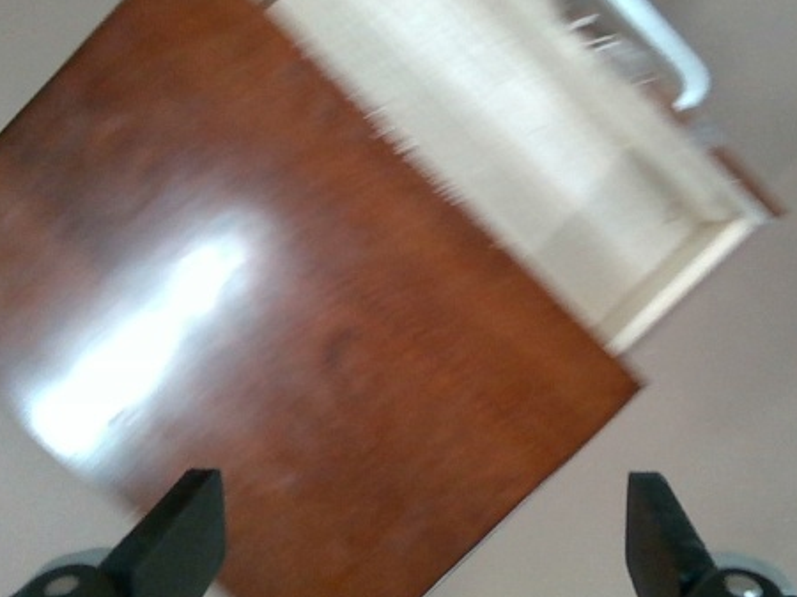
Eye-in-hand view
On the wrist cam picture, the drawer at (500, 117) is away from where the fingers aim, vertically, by 0.123 meters up.
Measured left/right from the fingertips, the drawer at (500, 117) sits 0.031 meters right.
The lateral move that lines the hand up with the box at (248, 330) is 0.109 meters left.
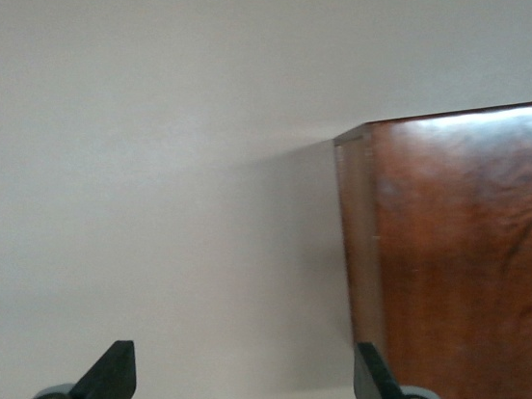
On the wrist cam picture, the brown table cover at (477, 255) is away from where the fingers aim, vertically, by 0.009 meters up.
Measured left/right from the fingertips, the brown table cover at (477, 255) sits 0.221 meters right.
